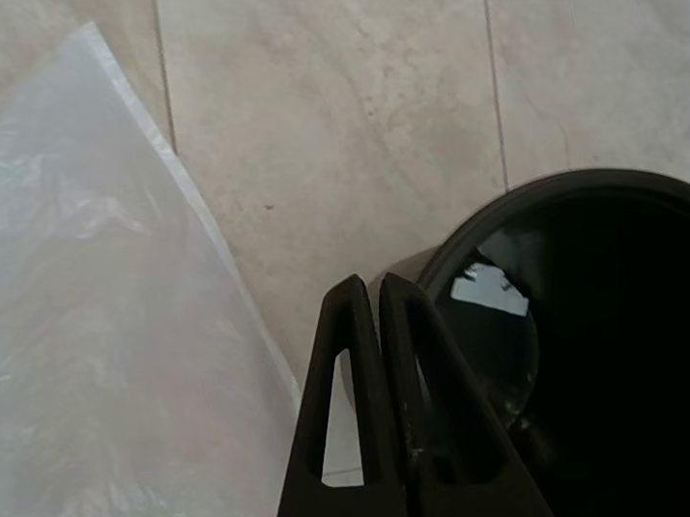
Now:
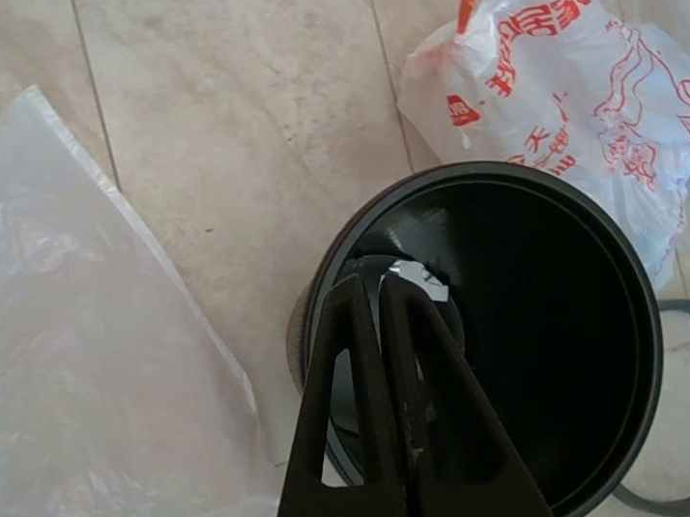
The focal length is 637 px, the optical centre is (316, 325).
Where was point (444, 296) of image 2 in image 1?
[522, 309]
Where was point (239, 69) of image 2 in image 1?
[321, 26]
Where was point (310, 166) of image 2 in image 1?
[389, 146]
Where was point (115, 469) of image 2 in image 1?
[141, 484]
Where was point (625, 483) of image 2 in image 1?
out of view
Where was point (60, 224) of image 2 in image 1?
[105, 185]
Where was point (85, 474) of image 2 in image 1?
[106, 488]
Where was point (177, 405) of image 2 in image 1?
[219, 414]
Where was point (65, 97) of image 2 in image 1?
[124, 38]
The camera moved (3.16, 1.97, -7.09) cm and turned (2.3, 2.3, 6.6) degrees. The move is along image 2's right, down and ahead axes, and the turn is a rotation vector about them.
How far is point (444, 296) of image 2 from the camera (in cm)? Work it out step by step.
Match in image 1: (522, 309)
Lens distortion: small
With the camera's turn undone = (522, 309) rotated by (-2.3, -2.3, -6.6) degrees = (492, 313)
Shift in x = 492 - 444 = 48 px
Pixels from centre = 492 - 316 = 176 px
Depth = (focal length × move right - pixels from centre × move ahead) / shift = (637 × 3.16 - 176 × (-7.09)) / 48 = (2012.92 - (-1247.84)) / 48 = 3260.76 / 48 = 67.9 cm
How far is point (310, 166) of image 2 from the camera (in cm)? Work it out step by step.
Match in image 1: (389, 146)
Lens distortion: small
With the camera's turn undone = (389, 146) rotated by (-2.3, -2.3, -6.6) degrees = (343, 168)
Shift in x = 343 - 310 = 33 px
Pixels from centre = 343 - 316 = 27 px
Depth = (focal length × move right - pixels from centre × move ahead) / shift = (637 × 3.16 - 27 × (-7.09)) / 33 = (2012.92 - (-191.43)) / 33 = 2204.35 / 33 = 66.8 cm
